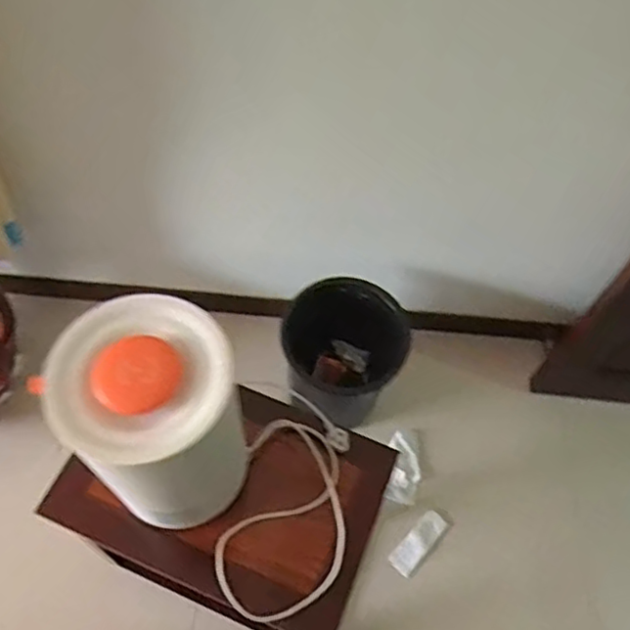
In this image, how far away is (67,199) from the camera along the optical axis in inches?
53.73

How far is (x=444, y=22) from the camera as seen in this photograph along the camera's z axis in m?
1.423

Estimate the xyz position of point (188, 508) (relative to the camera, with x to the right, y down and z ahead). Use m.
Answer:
(-0.171, 0.261, 0.880)

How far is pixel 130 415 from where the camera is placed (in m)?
0.680

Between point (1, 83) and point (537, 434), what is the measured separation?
1212 millimetres

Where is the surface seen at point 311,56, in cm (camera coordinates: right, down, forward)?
(-0.7, -55.7, 140.5)

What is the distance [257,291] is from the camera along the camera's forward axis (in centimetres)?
157.6

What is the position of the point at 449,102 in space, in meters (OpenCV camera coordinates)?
(0.302, -0.478, 1.466)

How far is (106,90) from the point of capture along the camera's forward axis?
4.122 feet

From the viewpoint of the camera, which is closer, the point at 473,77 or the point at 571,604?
the point at 571,604

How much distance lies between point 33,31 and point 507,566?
51.64 inches

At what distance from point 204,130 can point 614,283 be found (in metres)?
0.875

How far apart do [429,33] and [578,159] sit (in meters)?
0.429

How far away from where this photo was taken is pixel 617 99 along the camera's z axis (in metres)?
1.373

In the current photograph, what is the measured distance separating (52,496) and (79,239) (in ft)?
2.202

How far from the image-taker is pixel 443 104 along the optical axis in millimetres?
1472

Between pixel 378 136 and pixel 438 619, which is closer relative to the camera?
pixel 438 619

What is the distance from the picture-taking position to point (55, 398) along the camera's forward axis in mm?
675

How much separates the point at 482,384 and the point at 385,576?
45.4 centimetres

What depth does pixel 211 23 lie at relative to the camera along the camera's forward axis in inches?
49.85

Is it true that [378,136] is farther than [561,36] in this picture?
Yes
